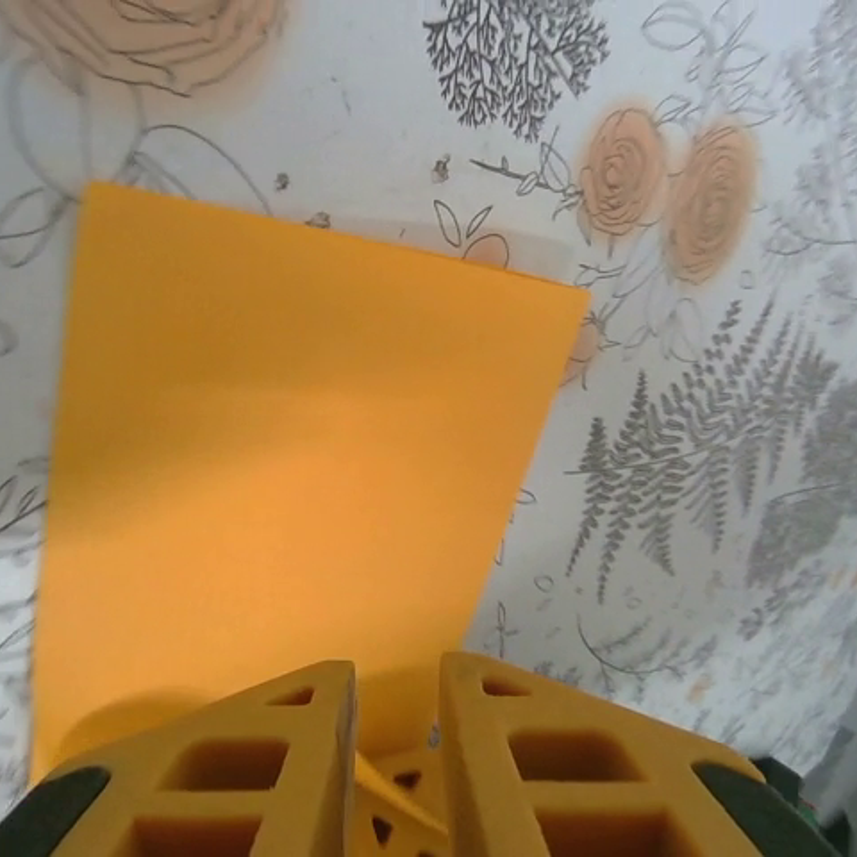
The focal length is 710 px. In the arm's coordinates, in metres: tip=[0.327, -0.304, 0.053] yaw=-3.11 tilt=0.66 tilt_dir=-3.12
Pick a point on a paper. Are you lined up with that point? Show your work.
Paper: at (284, 465)
Spot straight below the gripper: (245, 544)
Gap right in the picture ≈ 0.008 m
Gap up in the picture ≈ 0.014 m
Picture right, in the arm's axes = (cos(yaw), sin(yaw)) = (cos(-3.11), sin(-3.11)) = (-1.000, -0.032)
Picture up, in the arm's axes = (-sin(yaw), cos(yaw)) = (0.032, -1.000)
Move = gap right · picture right + gap up · picture up = 0.008 · (-1.000, -0.032) + 0.014 · (0.032, -1.000) = (-0.008, -0.014) m
New position = tip + move = (0.327, -0.304) + (-0.008, -0.014) = (0.319, -0.318) m
Length of the move = √((-0.008)² + (-0.014)²) = 0.016 m
Lined up (within 0.02 m)? 0.016 < 0.02, so yes
